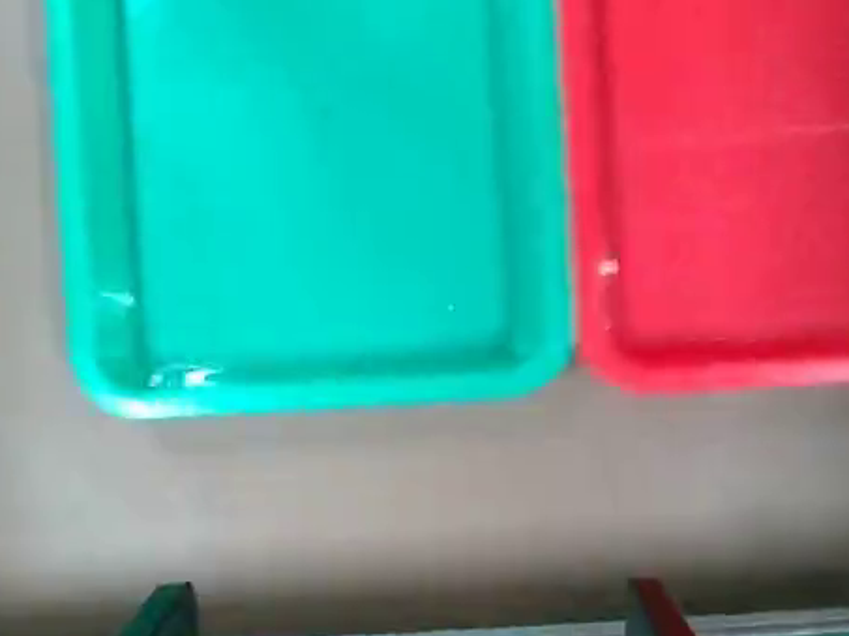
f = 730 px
1. how much do we translate the arm in the plane perpendicular to the gripper's axis to target the green tray at x=308, y=100
Use centimeters. Roughly is fine.
8 cm to the left, then 15 cm up
2. What's the range from the camera to the green tray at x=308, y=100, in centimeters? Roughly is fine.
40 cm
